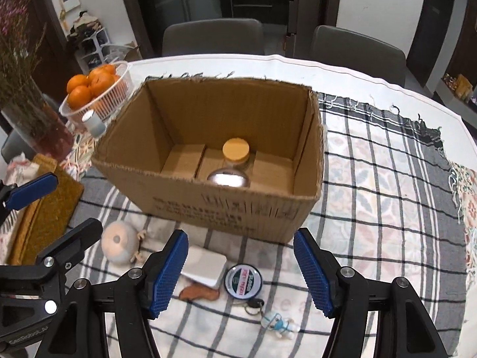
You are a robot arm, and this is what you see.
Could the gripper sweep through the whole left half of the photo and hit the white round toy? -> Yes.
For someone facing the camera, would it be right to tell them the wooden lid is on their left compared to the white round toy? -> Yes.
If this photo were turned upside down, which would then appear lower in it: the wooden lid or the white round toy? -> The wooden lid.
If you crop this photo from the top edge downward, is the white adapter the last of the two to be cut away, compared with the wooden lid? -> Yes.
